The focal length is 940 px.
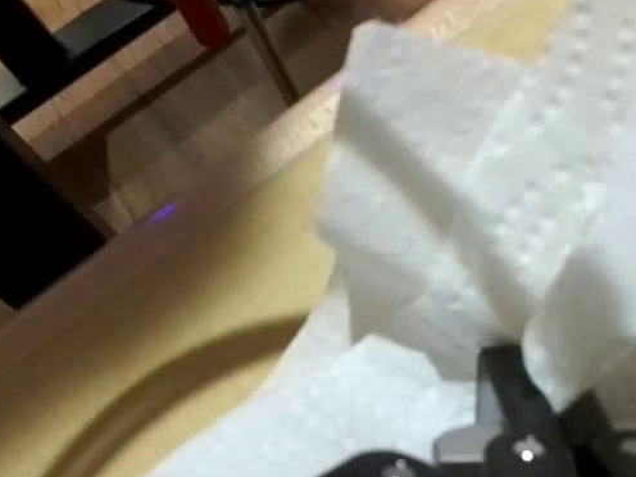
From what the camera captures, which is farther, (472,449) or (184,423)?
(184,423)

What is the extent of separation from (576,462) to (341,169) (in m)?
0.068

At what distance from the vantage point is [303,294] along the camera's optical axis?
0.211 metres

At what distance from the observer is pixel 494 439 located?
130mm

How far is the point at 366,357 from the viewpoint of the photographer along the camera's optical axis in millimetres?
176

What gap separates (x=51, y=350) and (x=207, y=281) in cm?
4.2

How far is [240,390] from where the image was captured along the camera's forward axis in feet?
0.669

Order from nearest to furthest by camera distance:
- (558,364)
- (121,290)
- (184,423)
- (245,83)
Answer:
1. (558,364)
2. (184,423)
3. (121,290)
4. (245,83)

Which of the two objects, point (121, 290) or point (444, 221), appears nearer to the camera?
point (444, 221)

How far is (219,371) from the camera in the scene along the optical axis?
0.683 ft

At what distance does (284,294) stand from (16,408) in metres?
0.071

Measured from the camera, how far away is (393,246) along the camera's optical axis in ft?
0.562

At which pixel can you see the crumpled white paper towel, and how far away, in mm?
[457, 210], 165 mm

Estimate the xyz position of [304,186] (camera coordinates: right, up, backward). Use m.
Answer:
(-0.003, 0.012, -0.227)

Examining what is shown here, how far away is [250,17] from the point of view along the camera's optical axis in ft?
4.980

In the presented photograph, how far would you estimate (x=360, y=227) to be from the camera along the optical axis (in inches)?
6.78

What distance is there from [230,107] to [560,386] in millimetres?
1363

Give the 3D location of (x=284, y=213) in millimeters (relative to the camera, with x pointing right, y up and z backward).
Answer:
(-8, 6, -225)
